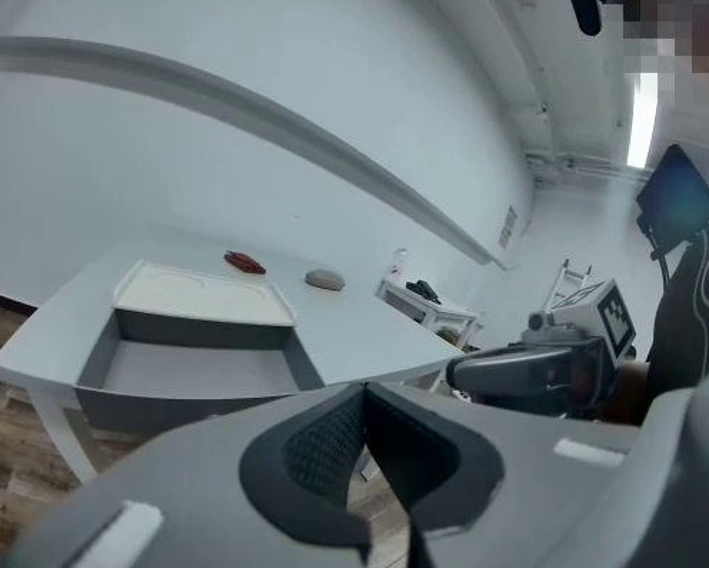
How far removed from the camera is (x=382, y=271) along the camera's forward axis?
67.30 inches

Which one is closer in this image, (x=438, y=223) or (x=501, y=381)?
(x=501, y=381)

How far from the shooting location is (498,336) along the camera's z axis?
2.879m

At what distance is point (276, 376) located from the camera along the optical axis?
0.280 m

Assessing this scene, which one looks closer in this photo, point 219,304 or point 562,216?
point 219,304

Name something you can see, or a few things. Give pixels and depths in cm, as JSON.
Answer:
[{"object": "drawer", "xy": [192, 368], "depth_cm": 22.5}]

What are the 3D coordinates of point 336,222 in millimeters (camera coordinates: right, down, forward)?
(-118, -399, 1368)

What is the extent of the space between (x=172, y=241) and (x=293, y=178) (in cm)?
71.7

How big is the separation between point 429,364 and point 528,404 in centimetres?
38.7

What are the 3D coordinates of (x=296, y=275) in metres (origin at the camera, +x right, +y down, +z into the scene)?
(-0.241, -0.036, 0.884)

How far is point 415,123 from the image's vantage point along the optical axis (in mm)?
1229

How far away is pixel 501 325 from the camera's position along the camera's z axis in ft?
9.440

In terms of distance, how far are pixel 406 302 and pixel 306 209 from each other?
1133 millimetres

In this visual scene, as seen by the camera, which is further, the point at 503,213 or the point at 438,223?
the point at 503,213

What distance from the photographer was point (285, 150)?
105.3cm

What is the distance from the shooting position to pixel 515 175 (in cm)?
212.3

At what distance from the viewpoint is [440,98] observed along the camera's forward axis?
1.242 metres

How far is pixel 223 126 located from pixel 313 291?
3.145 ft
